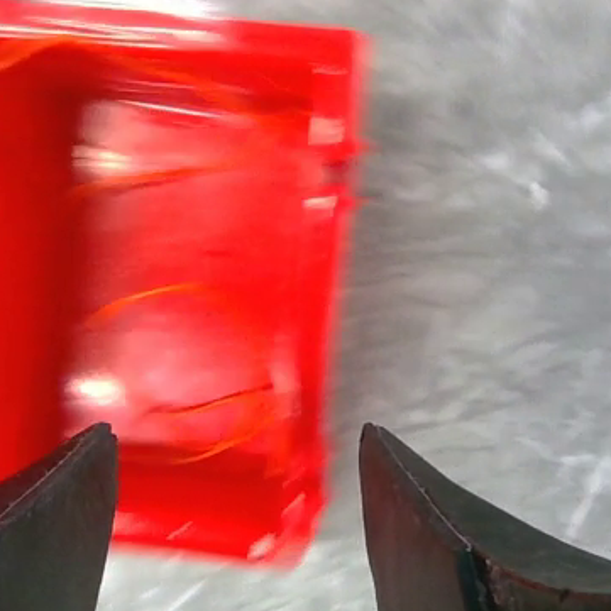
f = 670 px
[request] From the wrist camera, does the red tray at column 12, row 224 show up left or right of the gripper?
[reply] Left
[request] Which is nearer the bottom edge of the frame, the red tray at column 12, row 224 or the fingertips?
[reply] The fingertips
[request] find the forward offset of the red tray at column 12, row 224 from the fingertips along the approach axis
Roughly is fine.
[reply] 9 cm
